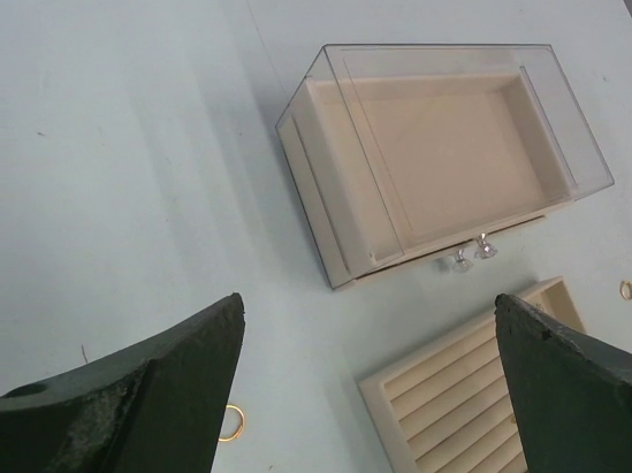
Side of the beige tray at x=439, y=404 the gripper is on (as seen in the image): left
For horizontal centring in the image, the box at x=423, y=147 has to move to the left.
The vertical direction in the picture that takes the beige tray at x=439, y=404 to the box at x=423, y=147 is up.
